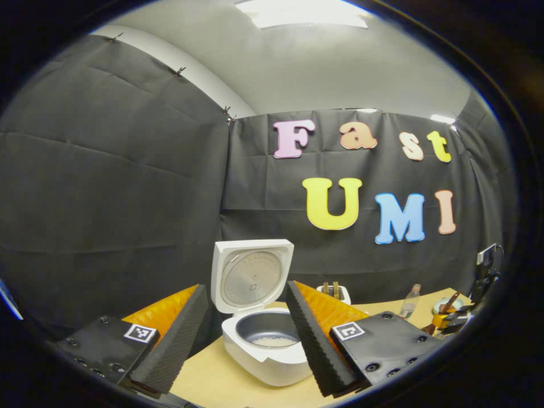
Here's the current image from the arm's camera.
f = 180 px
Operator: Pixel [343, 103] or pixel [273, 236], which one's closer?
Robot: Pixel [273, 236] is the nearer one.
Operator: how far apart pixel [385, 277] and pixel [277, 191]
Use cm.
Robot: It comes to 90.5 cm.
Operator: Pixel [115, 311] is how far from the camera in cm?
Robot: Pixel [115, 311] sits about 38.2 cm away.
